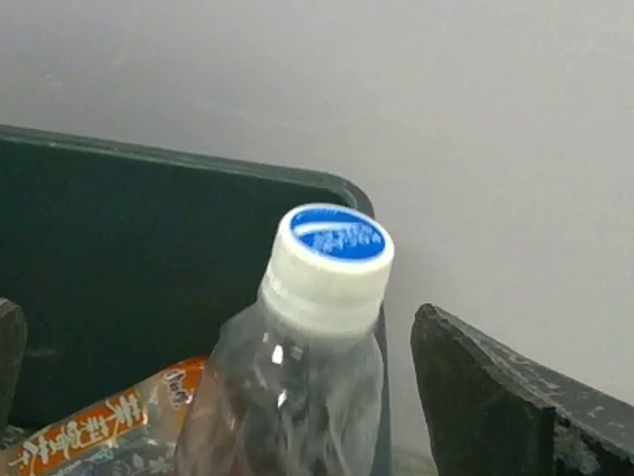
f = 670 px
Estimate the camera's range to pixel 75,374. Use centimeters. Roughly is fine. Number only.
42
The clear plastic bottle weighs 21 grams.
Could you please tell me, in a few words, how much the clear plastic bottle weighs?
21 grams
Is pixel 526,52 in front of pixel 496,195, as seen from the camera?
Yes
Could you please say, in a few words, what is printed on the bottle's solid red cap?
The cap is white and blue, not red.
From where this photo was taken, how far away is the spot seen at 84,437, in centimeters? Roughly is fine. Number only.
36
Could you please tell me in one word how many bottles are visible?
One
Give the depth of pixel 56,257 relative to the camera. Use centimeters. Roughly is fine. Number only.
36
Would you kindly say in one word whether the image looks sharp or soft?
Soft
